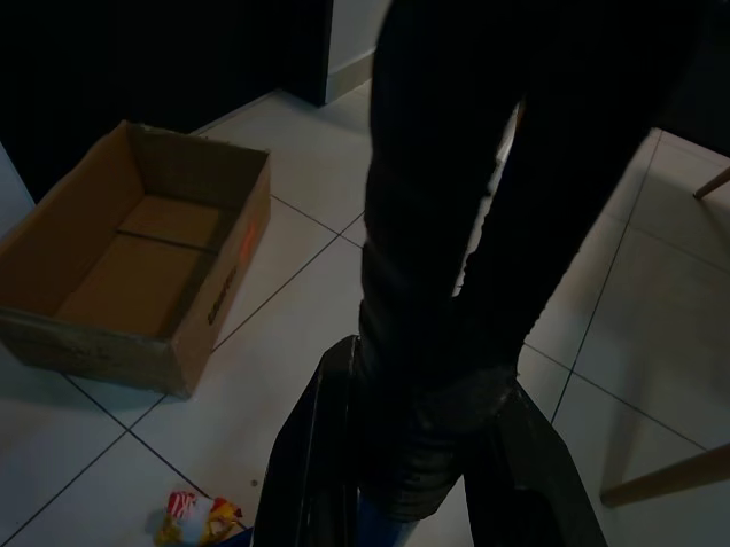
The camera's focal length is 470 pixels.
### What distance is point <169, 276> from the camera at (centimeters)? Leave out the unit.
89.0

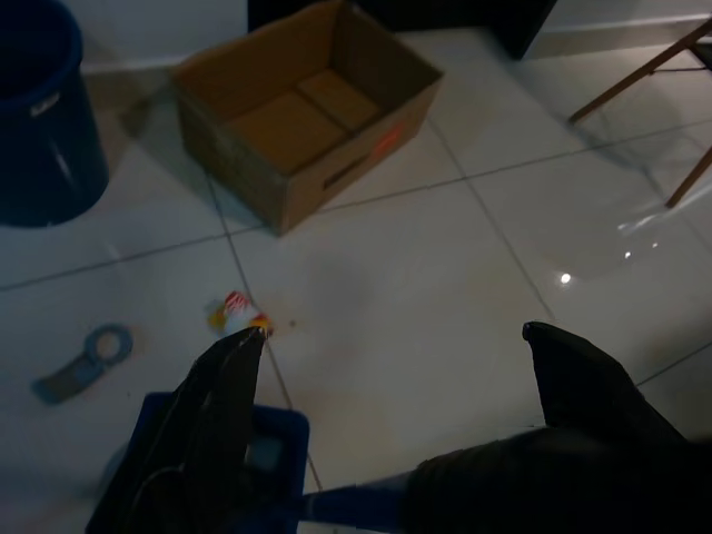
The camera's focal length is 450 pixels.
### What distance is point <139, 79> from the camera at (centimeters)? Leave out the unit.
90.6

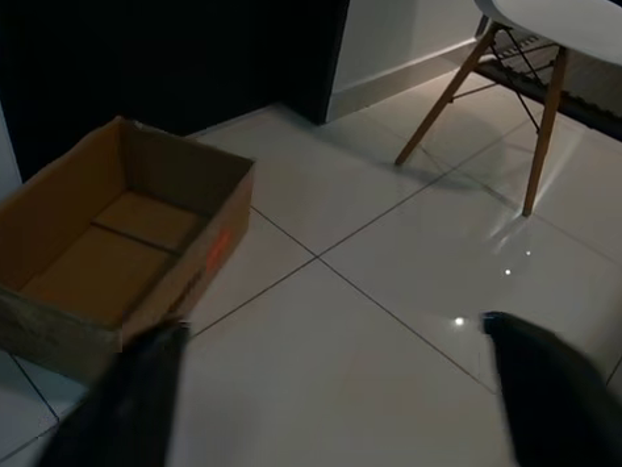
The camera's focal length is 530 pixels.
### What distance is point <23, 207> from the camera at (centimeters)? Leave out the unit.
85.5

